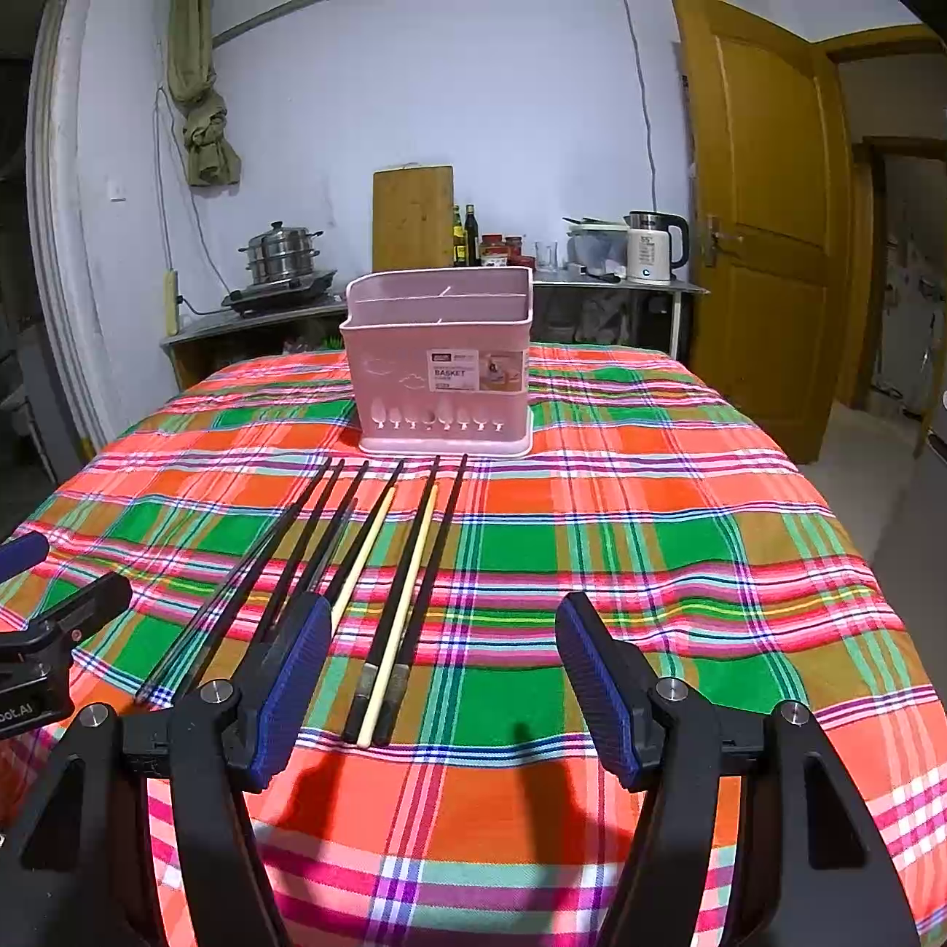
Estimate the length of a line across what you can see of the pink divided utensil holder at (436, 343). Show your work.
Real span ≈ 13.7 cm
Edge pixels: (348, 361), (527, 361)
Span in the image = 527 - 348 = 179 px
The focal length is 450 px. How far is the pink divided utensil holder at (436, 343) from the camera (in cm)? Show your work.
Distance from the camera = focal length × real span / span in the image = 450 × 13.7 / 179 = 34.4 cm
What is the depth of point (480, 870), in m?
0.106
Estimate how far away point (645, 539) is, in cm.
25.0
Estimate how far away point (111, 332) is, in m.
1.058
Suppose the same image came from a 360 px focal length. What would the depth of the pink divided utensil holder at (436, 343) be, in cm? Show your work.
Distance from the camera = focal length × real span / span in the image = 360 × 13.7 / 179 = 27.6 cm
